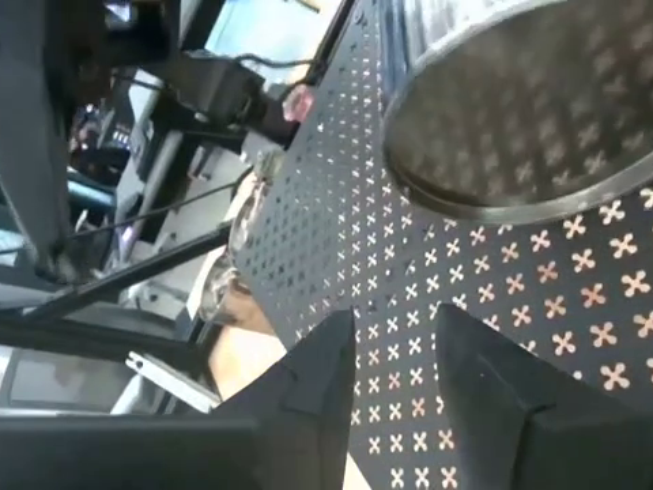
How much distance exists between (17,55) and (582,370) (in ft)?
0.487

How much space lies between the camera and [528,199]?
0.137m

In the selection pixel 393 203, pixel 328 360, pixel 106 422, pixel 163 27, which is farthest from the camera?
pixel 393 203

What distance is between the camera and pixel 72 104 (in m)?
0.123

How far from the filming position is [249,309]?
47.4cm

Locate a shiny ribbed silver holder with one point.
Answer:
[551, 109]

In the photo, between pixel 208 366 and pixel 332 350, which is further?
pixel 208 366

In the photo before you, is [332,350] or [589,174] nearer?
[332,350]

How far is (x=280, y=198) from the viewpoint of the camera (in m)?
0.306

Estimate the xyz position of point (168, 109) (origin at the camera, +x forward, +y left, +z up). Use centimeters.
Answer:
(106.6, 37.1, 31.8)

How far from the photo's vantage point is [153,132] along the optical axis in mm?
1123

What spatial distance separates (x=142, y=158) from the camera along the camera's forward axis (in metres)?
1.169

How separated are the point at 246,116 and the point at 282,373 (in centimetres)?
55.9

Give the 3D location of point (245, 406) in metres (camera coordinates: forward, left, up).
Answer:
(0.061, 0.011, -0.022)

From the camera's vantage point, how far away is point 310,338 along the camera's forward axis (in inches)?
3.35

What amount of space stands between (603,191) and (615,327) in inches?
1.57

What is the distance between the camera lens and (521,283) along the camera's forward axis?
137 mm

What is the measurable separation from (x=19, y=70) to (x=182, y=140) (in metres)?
1.048
